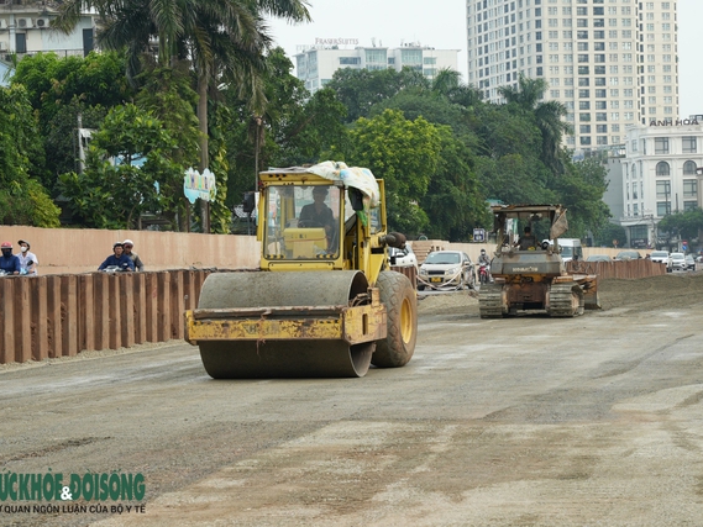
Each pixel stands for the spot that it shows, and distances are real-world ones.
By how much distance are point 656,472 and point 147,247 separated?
30.7 meters

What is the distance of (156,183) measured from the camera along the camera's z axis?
147ft

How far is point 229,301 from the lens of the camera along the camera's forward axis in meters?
15.4

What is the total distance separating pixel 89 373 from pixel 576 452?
9.38 m

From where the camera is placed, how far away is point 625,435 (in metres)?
10.3

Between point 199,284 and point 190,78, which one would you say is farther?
point 190,78

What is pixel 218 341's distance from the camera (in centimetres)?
1517

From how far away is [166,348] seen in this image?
21974mm

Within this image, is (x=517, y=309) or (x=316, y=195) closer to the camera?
(x=316, y=195)

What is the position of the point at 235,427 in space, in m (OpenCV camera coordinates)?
(-1.04, 1.47, 11.00)

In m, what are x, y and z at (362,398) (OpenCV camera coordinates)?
(0.12, 1.45, 13.20)

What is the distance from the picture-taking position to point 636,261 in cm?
7095

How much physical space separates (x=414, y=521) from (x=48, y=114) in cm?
5560

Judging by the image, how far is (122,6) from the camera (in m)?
45.4

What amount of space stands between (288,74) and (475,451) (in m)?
60.3

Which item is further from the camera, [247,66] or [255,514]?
[247,66]

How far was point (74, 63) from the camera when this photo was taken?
2386 inches

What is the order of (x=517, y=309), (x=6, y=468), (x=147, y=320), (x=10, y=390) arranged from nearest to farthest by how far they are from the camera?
(x=6, y=468)
(x=10, y=390)
(x=147, y=320)
(x=517, y=309)

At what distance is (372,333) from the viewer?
15529 mm

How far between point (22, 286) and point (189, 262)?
22.2 m

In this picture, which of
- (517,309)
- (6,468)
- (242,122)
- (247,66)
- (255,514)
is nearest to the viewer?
(255,514)

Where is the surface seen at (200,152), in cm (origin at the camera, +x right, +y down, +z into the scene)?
(-586, -432, 4775)

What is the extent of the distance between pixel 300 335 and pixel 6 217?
1166 inches
